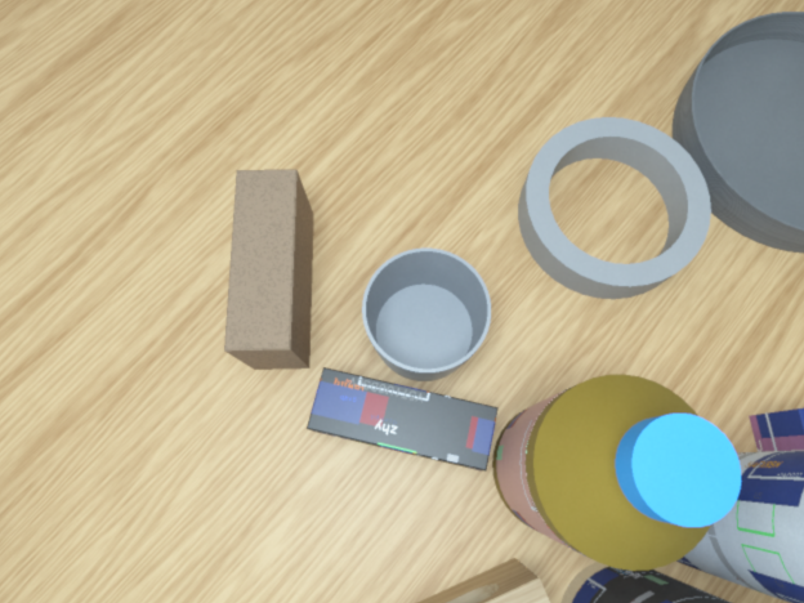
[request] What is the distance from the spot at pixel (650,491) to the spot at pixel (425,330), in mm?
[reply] 167
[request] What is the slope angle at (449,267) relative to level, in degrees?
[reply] 88
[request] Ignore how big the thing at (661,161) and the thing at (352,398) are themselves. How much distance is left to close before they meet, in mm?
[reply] 83
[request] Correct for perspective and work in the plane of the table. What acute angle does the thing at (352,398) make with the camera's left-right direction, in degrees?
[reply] 13
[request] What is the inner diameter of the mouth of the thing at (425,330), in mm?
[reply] 57
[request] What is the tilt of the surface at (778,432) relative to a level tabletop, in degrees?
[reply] 90
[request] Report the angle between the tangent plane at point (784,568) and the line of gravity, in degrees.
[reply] 0
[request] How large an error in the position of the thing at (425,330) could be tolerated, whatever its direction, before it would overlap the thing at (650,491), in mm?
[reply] 35
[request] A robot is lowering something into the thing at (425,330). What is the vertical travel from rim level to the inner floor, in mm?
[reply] 44
